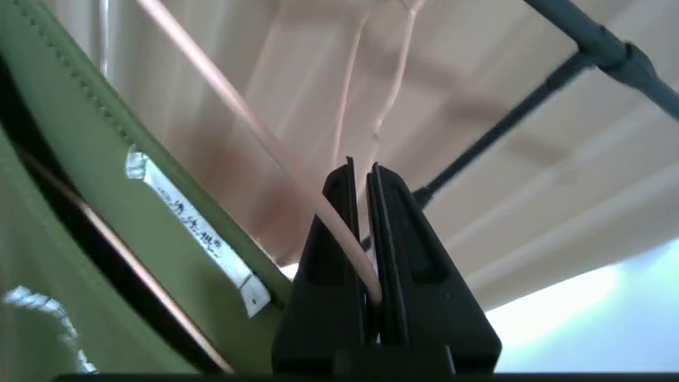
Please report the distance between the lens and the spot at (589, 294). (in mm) 1013
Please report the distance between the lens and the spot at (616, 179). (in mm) 828
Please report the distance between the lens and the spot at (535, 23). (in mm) 585
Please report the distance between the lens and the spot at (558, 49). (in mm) 629
